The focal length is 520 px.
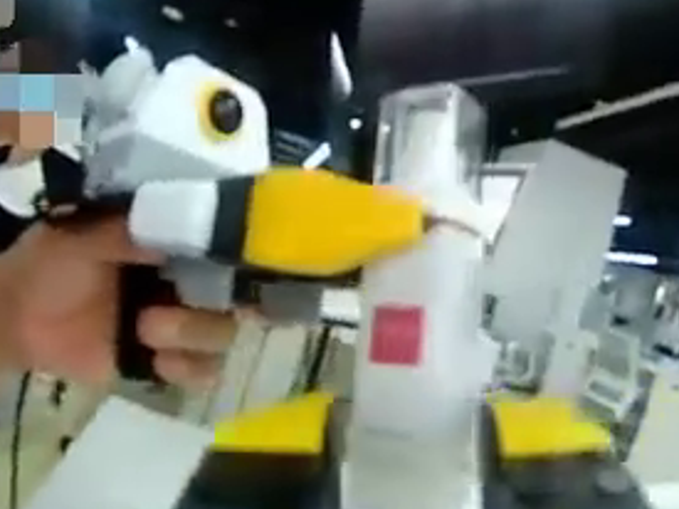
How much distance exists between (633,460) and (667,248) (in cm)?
349.9

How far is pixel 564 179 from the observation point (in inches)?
175.94

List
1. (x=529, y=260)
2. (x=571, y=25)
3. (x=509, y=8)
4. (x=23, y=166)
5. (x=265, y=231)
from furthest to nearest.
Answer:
(x=529, y=260)
(x=23, y=166)
(x=509, y=8)
(x=571, y=25)
(x=265, y=231)

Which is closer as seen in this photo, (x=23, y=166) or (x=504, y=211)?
(x=504, y=211)

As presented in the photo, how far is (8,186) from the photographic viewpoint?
777 mm

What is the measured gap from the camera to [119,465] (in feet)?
1.323

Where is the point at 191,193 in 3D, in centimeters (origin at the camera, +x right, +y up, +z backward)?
(-4.5, 1.7, -15.3)

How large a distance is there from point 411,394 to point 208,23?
5175 millimetres

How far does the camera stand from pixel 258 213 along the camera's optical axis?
0.141m

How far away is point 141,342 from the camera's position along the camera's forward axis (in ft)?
0.711

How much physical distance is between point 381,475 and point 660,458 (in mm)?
3051

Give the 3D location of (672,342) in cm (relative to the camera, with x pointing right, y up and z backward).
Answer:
(348.1, -106.9, -465.8)

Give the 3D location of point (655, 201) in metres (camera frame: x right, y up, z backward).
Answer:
(3.510, 0.504, -4.997)

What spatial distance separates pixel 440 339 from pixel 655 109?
4.311m

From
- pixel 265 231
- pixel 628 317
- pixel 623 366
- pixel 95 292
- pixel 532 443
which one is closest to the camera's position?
pixel 532 443

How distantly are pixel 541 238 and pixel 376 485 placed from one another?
4.687m

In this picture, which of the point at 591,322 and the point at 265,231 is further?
the point at 591,322

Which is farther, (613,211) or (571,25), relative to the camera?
(613,211)

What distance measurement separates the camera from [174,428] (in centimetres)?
52.2

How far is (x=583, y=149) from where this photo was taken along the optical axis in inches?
184.98

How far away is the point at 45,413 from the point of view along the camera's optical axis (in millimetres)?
1717

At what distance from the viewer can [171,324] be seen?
19.7 centimetres

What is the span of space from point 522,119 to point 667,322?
277.9cm
